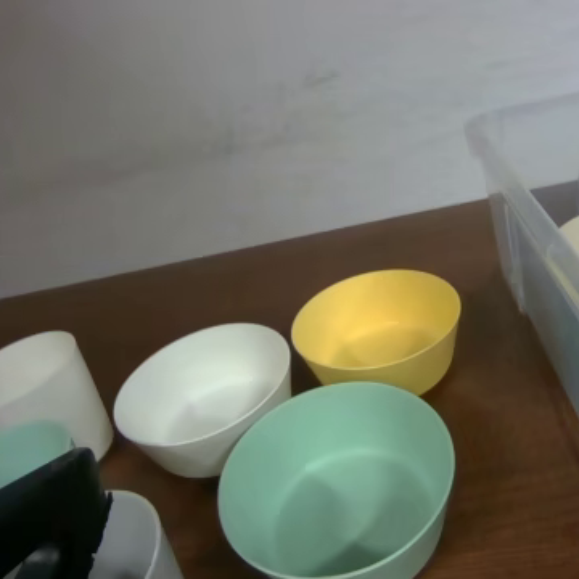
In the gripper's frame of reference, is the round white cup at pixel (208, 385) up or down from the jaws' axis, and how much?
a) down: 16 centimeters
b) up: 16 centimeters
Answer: a
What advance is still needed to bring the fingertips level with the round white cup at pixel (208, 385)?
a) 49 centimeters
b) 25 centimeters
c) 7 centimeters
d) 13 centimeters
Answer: b
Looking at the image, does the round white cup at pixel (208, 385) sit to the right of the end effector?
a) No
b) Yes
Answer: a
